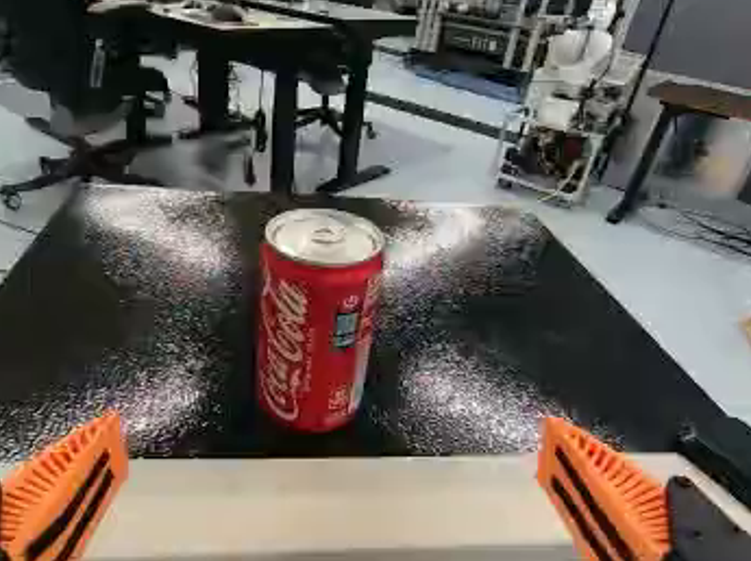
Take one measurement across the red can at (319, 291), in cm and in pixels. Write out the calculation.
Actual span ≈ 11.6 cm
Opposite edges: (313, 432), (324, 210)
Span in the image = sqrt((324 - 313)^2 + (432 - 210)^2) = 222 px
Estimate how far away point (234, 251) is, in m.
0.45
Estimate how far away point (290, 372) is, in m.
0.26
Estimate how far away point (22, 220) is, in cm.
205.4
